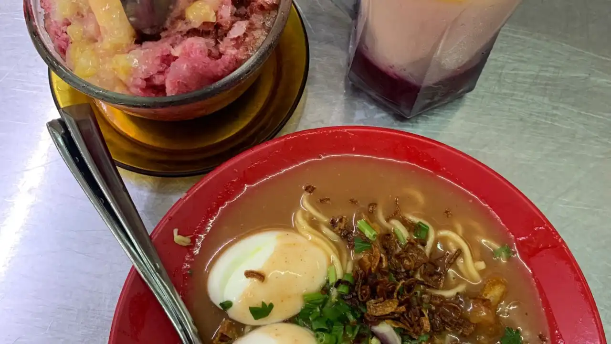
Q: how about the yellow saucer, is it farther than 20 centimetres from the camera
Reply YES or NO.
A: YES
Q: Given the boiled egg half at (277,271) and pixel (600,58), return the one closer to the camera. Reply in plain English.
A: The nearer to the camera, of the boiled egg half at (277,271) and pixel (600,58), is the boiled egg half at (277,271).
Q: Depth to pixel (427,262), please. Reply in plain English.
A: Pixel (427,262) sits 32.7 centimetres from the camera.
Q: What's the z-distance of pixel (204,57) from the camera? Reply in plain English.
A: The depth of pixel (204,57) is 32.1 centimetres.
Q: Depth estimate for pixel (246,180), please. Reply in plain English.
A: The camera depth at pixel (246,180) is 33.1 centimetres.
